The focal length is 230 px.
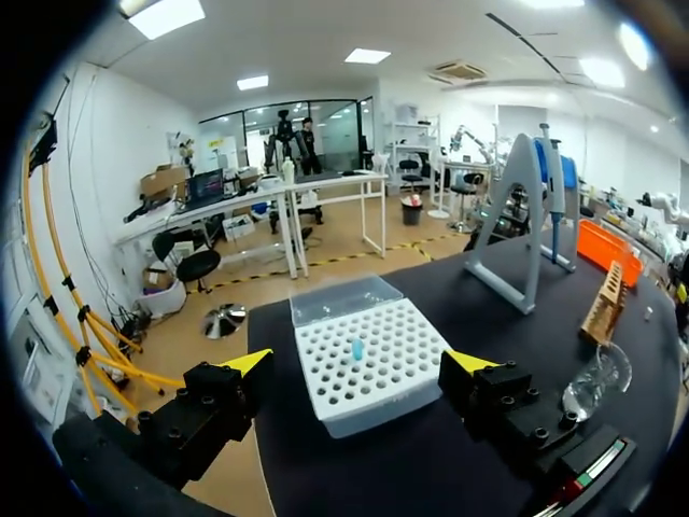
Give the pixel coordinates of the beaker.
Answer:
(598, 377)

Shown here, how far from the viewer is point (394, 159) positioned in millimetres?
4066

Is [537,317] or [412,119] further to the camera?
[412,119]

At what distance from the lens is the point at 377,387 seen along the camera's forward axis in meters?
0.16

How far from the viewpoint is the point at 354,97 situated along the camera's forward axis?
460.1 centimetres

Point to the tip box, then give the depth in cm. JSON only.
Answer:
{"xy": [398, 371], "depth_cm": 17.2}

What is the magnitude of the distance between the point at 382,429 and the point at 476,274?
1.086 ft

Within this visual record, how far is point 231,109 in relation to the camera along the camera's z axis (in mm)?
3809

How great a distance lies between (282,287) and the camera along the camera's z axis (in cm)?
176.4

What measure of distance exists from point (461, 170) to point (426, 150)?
1802mm

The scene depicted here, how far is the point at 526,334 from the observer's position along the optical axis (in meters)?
0.26

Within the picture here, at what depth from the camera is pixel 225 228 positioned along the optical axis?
2734 mm

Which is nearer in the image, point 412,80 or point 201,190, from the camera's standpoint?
point 201,190

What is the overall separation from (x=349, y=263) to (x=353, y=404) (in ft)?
6.21

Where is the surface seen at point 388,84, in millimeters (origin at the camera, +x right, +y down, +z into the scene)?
(669, -3860, 3577)

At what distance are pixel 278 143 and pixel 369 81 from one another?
3.02m

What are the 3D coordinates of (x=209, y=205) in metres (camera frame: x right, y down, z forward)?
(-1.011, -0.446, 1.300)

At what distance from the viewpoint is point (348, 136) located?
513.6 centimetres

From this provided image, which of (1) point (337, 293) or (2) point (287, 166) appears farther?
(2) point (287, 166)
